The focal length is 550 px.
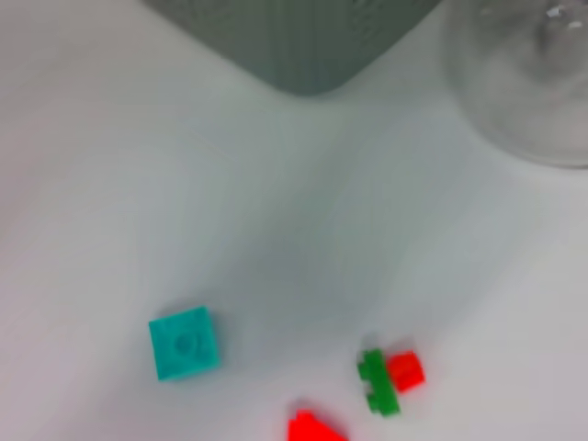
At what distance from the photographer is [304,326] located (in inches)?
12.06

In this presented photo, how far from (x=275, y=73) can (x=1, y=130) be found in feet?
0.617

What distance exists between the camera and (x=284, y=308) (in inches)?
12.24

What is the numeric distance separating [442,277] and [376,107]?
0.116 meters

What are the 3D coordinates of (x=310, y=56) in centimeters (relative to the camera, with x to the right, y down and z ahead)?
(0.6, -9.1, 30.5)

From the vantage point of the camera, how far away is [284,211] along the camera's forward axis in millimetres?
332

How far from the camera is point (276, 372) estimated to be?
0.979 feet

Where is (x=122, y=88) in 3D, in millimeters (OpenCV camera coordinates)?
(-118, -89, 375)

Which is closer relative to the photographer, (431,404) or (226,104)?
(431,404)

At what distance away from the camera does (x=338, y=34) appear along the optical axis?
0.300m

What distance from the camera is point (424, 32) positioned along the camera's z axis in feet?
1.217

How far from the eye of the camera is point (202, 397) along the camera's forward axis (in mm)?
297

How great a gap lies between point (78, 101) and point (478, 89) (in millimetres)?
260

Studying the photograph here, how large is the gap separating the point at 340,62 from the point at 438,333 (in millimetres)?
164

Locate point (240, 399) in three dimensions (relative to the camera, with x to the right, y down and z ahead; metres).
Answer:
(-0.031, 0.093, 0.295)

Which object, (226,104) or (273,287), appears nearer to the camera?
(273,287)

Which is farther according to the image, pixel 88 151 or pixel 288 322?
pixel 88 151

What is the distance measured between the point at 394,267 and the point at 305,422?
0.096m

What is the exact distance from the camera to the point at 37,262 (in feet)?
1.094

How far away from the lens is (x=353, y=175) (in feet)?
1.110

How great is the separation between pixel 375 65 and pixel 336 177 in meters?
0.084
